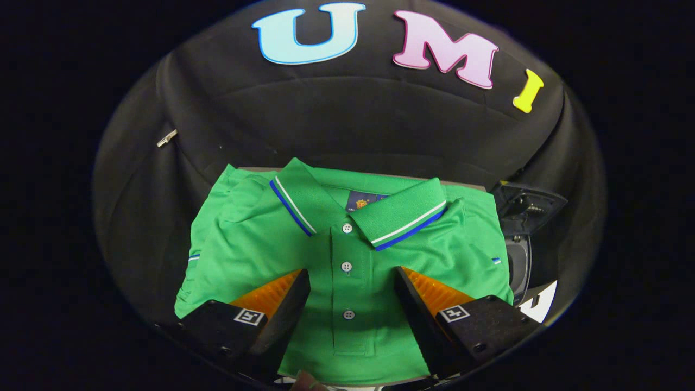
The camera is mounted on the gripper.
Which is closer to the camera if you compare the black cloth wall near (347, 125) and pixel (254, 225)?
pixel (254, 225)

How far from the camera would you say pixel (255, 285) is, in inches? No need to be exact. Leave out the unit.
5

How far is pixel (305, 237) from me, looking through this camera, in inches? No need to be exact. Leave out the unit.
7

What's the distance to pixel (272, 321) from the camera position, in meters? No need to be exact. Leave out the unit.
0.07

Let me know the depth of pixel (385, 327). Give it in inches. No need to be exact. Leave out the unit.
5

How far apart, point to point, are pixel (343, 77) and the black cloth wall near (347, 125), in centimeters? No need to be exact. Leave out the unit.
22

